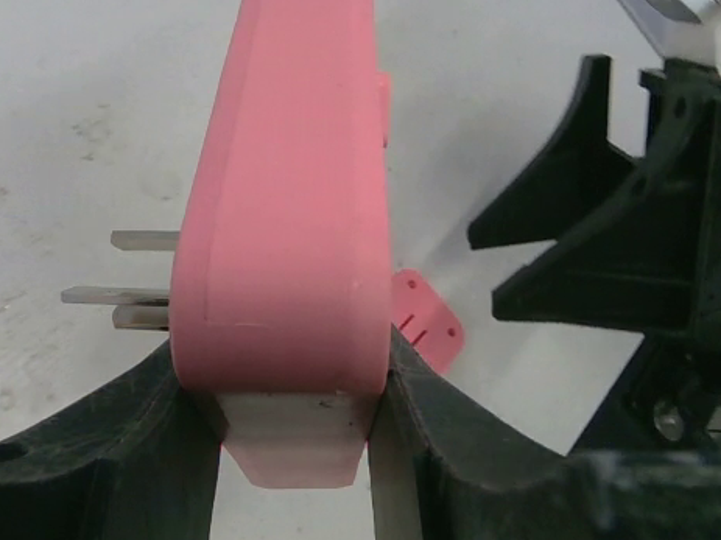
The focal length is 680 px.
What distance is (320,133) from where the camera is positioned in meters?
0.108

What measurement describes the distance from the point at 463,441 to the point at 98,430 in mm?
44

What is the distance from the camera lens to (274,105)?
11.3cm

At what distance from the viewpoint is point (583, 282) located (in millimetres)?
291

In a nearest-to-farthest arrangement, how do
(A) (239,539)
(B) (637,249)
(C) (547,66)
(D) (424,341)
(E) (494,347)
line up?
(B) (637,249)
(A) (239,539)
(D) (424,341)
(E) (494,347)
(C) (547,66)

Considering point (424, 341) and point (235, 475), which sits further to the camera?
point (424, 341)

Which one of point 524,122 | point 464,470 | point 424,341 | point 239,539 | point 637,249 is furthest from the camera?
point 524,122

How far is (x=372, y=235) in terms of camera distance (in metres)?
0.095

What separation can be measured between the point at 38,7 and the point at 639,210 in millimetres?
338

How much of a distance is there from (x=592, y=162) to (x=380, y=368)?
0.311m

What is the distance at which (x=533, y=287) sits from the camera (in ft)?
0.962

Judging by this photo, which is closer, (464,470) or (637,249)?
(464,470)

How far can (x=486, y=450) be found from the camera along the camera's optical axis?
78mm

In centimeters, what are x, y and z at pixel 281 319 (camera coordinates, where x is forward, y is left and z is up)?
(8.9, 1.1, -0.7)

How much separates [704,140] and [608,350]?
0.290 meters

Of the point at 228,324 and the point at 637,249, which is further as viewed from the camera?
the point at 637,249

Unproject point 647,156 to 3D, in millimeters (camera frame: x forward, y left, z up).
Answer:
(273, -114, 45)

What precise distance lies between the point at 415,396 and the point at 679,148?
209 millimetres

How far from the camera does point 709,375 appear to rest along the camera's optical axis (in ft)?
1.778

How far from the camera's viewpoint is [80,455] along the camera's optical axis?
2.87 inches

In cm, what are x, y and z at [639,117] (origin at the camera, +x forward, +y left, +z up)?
(63.1, -25.6, 14.1)

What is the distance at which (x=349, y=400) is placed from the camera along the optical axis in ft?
0.324

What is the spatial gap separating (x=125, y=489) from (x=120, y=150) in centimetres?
33.3
